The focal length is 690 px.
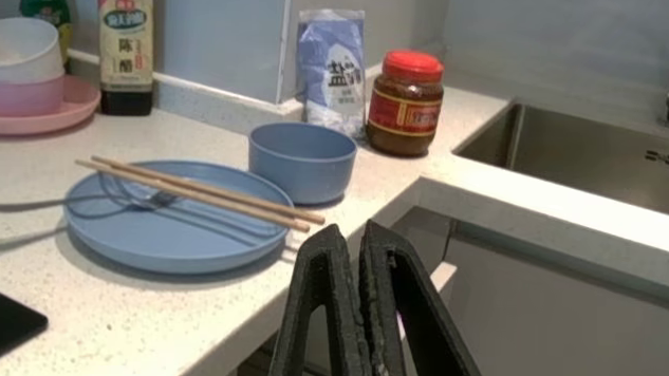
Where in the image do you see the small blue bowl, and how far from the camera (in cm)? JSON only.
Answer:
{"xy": [302, 161], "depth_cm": 68.0}

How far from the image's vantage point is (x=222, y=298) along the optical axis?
0.529m

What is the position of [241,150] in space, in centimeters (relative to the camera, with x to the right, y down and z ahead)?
(-11.6, -4.5, 83.7)

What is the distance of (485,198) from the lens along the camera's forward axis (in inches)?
31.79

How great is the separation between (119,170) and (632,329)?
597 millimetres

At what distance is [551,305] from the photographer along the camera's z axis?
82.9 centimetres

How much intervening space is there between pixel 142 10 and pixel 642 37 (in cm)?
85.0

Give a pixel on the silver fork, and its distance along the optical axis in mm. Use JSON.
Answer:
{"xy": [60, 202], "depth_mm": 568}

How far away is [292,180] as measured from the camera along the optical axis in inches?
27.34

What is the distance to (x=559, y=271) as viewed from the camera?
2.666 feet

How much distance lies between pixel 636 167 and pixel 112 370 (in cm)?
99.9

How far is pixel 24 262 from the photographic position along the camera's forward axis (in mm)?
527

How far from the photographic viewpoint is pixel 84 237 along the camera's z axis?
53.4 centimetres

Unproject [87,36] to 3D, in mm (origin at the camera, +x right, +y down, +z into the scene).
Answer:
(-344, -209, 951)

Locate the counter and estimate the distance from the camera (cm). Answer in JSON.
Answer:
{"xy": [124, 349], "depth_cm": 45.0}

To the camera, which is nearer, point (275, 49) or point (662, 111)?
point (275, 49)

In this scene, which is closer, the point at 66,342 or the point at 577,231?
the point at 66,342

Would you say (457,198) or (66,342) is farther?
(457,198)

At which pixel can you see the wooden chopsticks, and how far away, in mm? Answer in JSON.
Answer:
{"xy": [203, 192], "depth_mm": 631}

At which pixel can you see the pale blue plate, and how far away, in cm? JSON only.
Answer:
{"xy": [175, 226], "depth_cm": 61.5}

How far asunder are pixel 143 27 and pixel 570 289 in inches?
23.72

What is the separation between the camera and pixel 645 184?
1176mm
